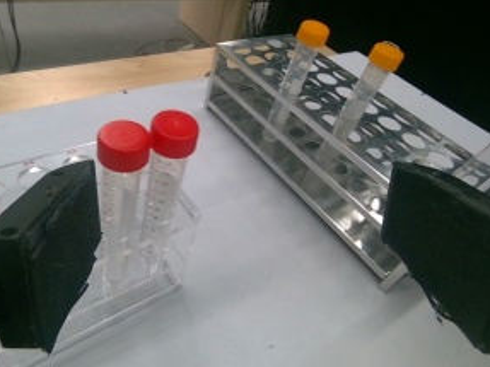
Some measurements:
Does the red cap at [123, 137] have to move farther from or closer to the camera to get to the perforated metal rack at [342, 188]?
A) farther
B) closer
A
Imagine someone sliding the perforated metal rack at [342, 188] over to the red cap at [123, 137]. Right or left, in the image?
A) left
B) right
A
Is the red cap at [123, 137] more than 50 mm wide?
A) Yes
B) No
B
